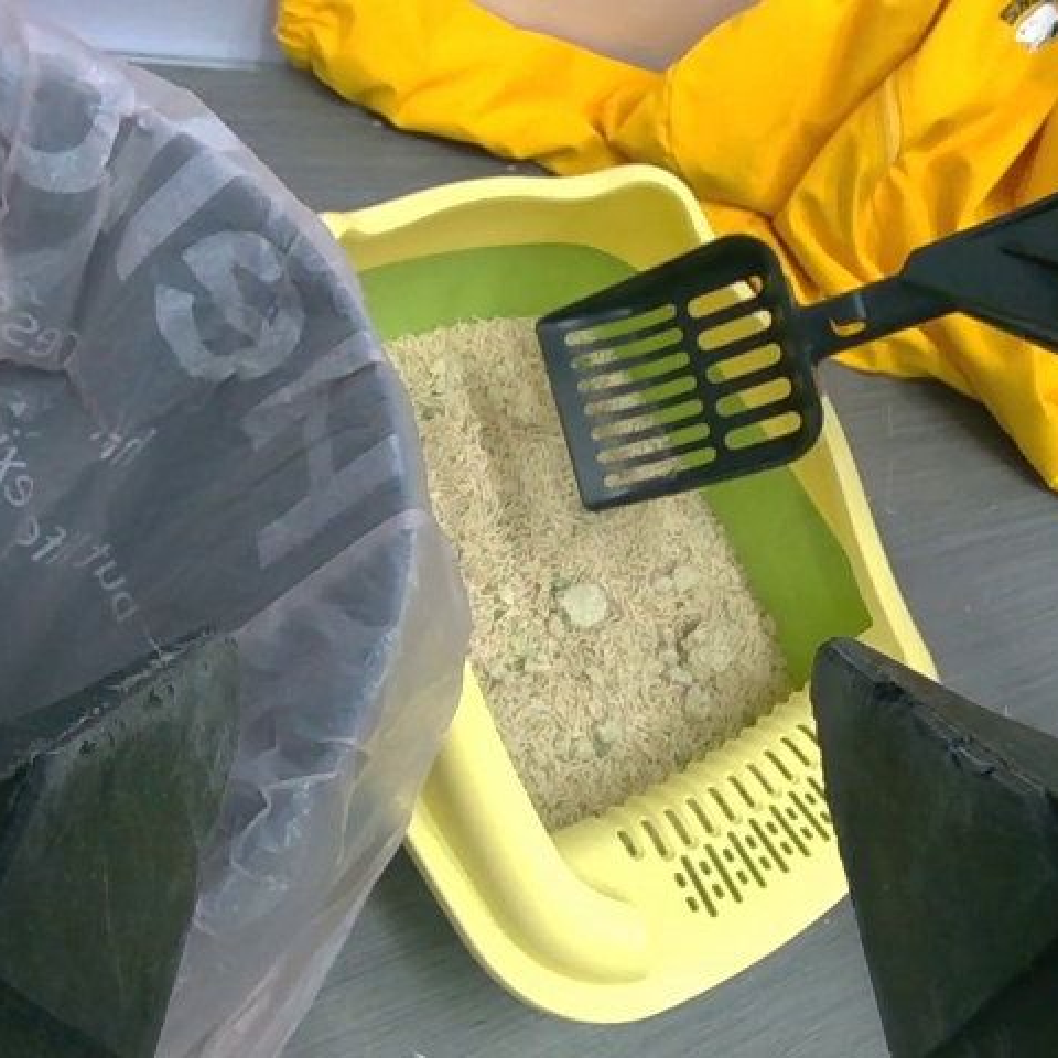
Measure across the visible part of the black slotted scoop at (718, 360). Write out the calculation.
Actual span ≈ 16.6 cm
Opposite edges: (555, 405), (940, 300)
Span in the image = √((940 - 555)² + (405 - 300)²) = 399 px
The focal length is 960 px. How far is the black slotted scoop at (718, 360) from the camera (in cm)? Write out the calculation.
Depth = focal length × actual span / span in the image = 960 × 16.6 / 399 = 39.9 cm
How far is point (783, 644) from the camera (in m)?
0.525
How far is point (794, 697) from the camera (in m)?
0.449
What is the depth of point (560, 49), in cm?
69.1
